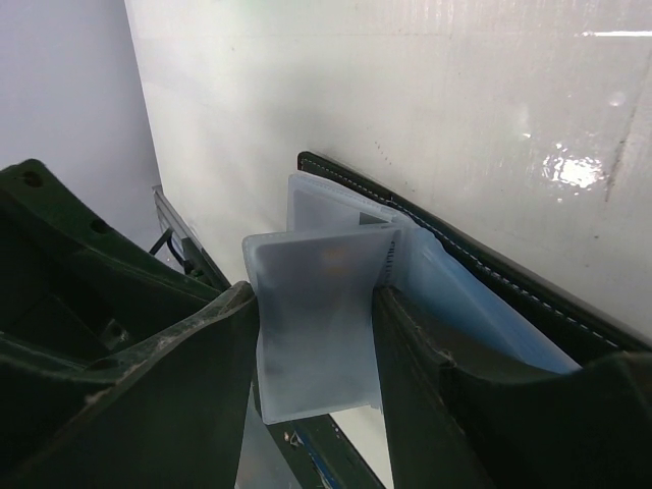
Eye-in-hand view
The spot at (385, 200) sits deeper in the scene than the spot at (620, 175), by 6 cm.
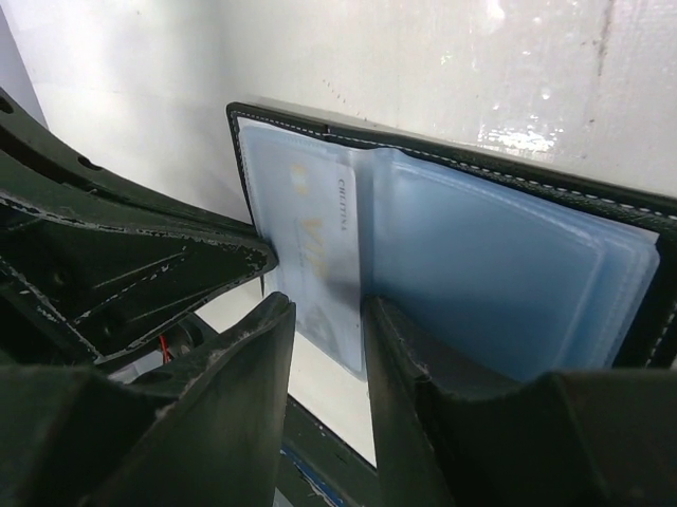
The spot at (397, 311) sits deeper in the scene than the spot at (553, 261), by 3 cm.
